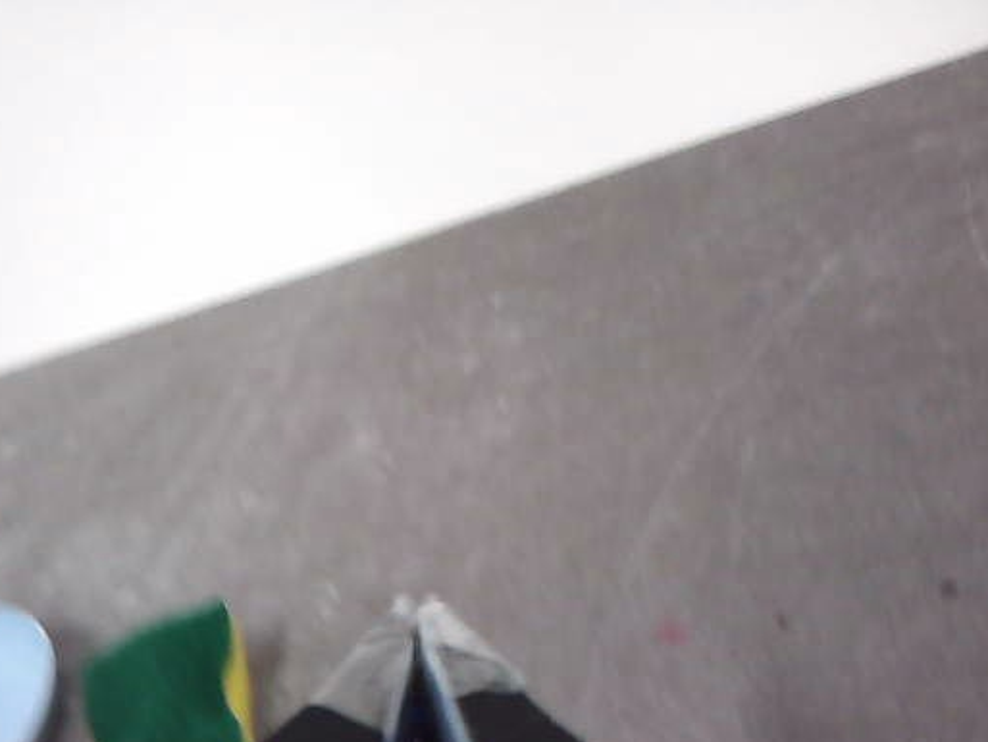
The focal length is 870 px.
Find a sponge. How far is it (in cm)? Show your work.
Position in the image: (170, 694)
Endpoints: (88, 719), (250, 684)
Apparent size = √((250 - 88)² + (719 - 684)²) = 166 px
Physical size ≈ 6.7 cm
Depth = focal length × physical size / apparent size = 870 × 6.7 / 166 = 35.1 cm
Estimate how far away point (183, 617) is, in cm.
36.4
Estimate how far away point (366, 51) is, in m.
0.70
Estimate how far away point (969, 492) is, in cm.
31.3
